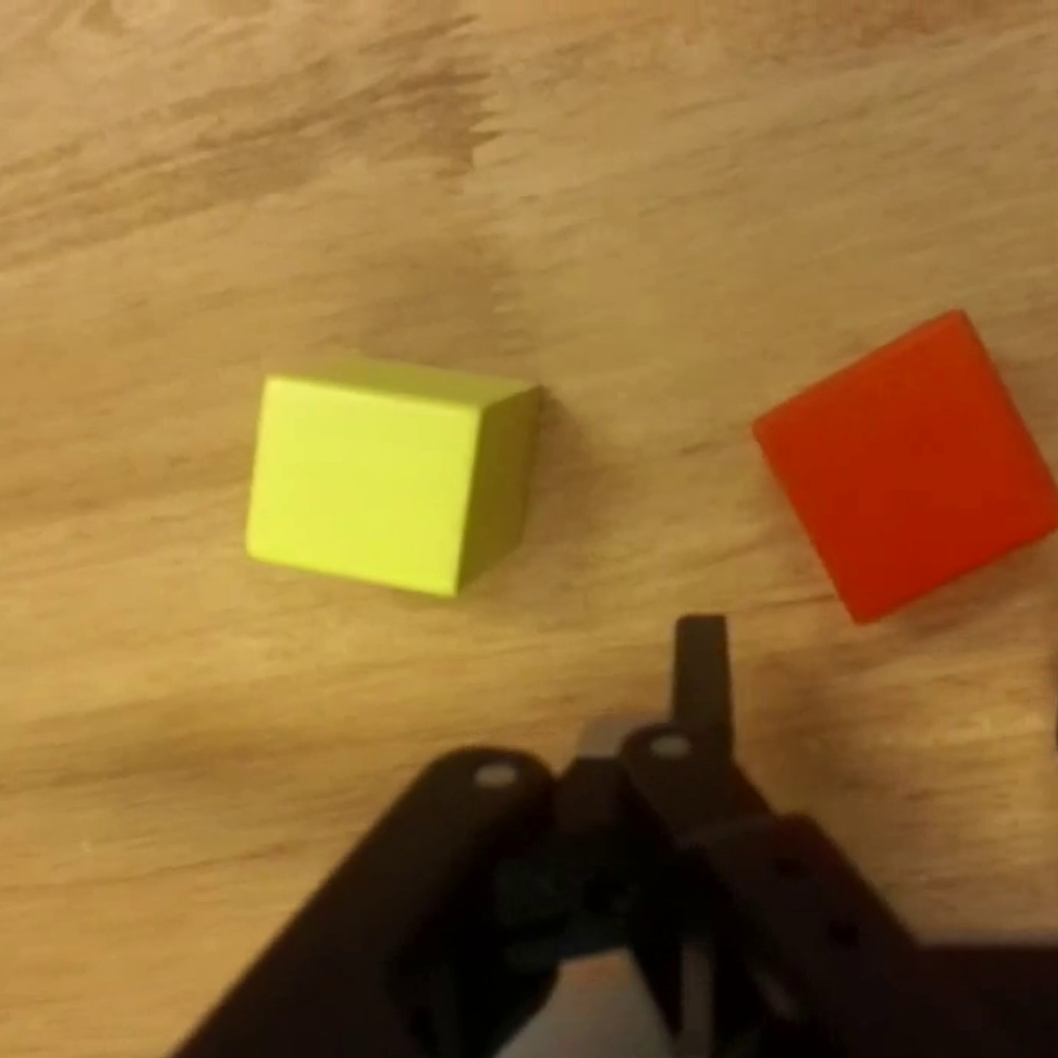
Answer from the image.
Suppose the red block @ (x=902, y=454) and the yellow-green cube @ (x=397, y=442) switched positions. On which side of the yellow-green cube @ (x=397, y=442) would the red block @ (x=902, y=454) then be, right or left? left
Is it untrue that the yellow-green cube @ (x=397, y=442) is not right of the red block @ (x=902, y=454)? no
